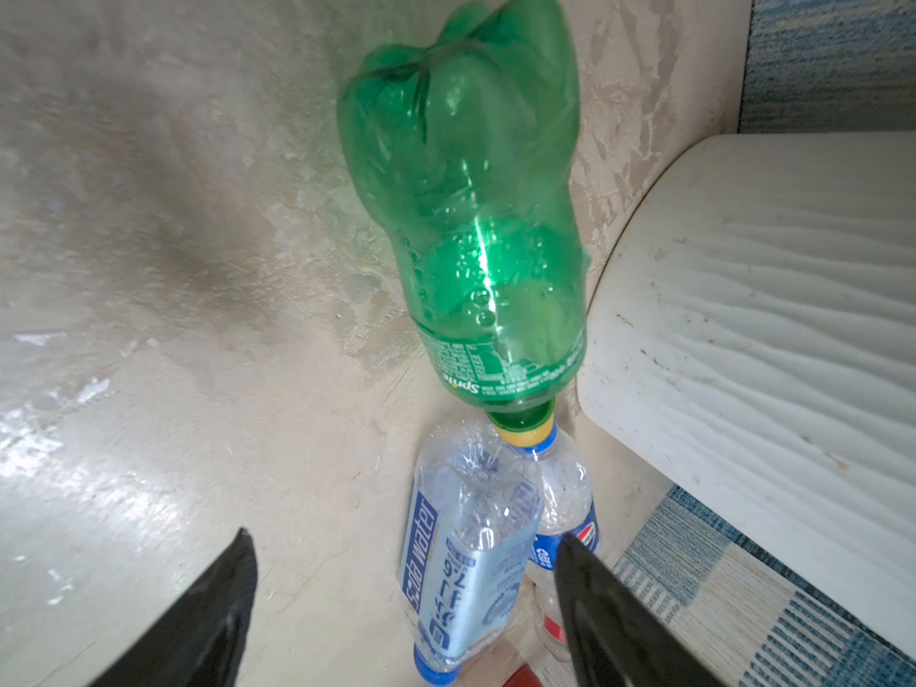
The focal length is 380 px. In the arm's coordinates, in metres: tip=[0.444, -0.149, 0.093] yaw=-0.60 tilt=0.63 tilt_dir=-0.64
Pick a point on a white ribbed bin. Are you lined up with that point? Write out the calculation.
White ribbed bin: at (768, 299)
Spot straight below the gripper: (286, 397)
Offset right in the picture: about 0.200 m
Offset up in the picture: about 0.017 m
Picture right, in the arm's axes = (cos(yaw), sin(yaw)) = (cos(-0.60), sin(-0.60)) = (0.825, -0.565)
Picture up, in the arm's axes = (-sin(yaw), cos(yaw)) = (0.565, 0.825)
Move = offset right * picture right + offset up * picture up = 0.200 * (0.825, -0.565) + 0.017 * (0.565, 0.825) = (0.175, -0.099) m
Target = tip + move = (0.444, -0.149) + (0.175, -0.099) = (0.619, -0.248) m
Distance to move = sqrt(0.175^2 + (-0.099)^2) = 0.201 m
Lined up (within 0.02 m)? 0.201 >= 0.02, so no
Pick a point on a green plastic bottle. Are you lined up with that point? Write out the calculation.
Green plastic bottle: at (470, 207)
Spot straight below the gripper: (286, 397)
Offset right in the picture: about 0.034 m
Offset up in the picture: about 0.071 m
Picture right, in the arm's axes = (cos(yaw), sin(yaw)) = (cos(-0.60), sin(-0.60)) = (0.825, -0.565)
Picture up, in the arm's axes = (-sin(yaw), cos(yaw)) = (0.565, 0.825)
Move = offset right * picture right + offset up * picture up = 0.034 * (0.825, -0.565) + 0.071 * (0.565, 0.825) = (0.068, 0.039) m
Target = tip + move = (0.444, -0.149) + (0.068, 0.039) = (0.512, -0.110) m
Distance to move = sqrt(0.068^2 + 0.039^2) = 0.078 m
Lined up (within 0.02 m)? 0.078 >= 0.02, so no
